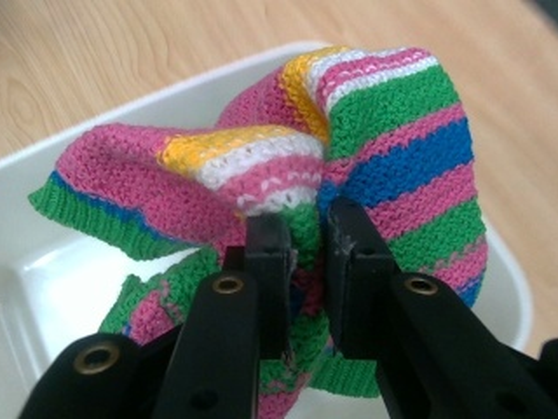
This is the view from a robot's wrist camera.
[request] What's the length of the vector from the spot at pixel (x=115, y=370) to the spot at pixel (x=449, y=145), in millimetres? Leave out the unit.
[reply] 107
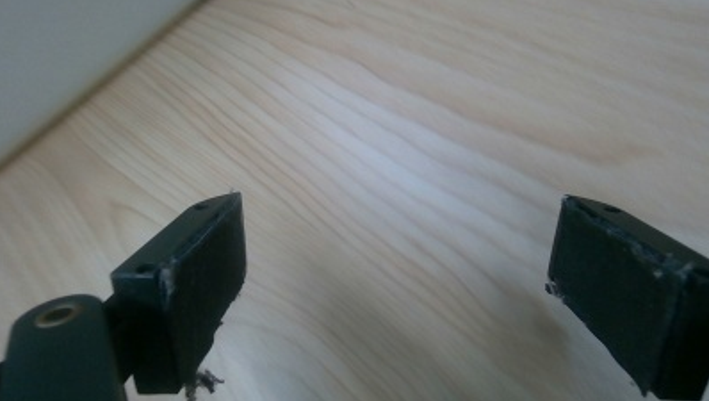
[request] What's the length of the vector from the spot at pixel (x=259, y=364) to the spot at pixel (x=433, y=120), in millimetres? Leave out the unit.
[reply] 106
